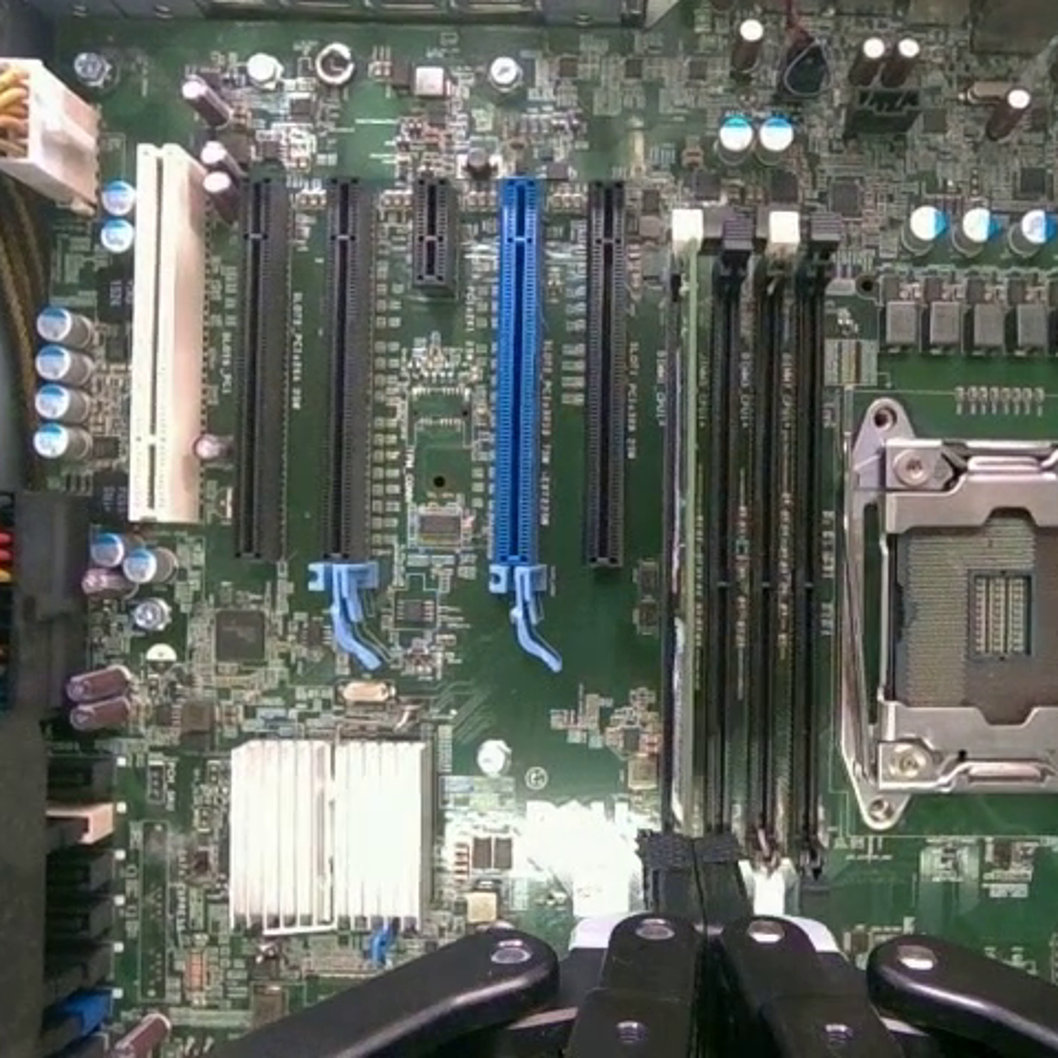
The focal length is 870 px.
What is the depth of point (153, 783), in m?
0.209
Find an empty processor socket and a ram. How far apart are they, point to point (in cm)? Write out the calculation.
Empty processor socket: pixel (1008, 596), depth ≈ 21.0 cm
Ram: pixel (682, 530), depth ≈ 20.7 cm
Difference across the image ≈ 8.1 cm
Depth difference = 21.0 - 20.7 = 0.3 cm
Distance = √(difference across the image² + depth difference²) = √(8.1² + 0.3²) = 8.1 cm
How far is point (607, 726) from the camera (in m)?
0.211
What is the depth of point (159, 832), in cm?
20.9
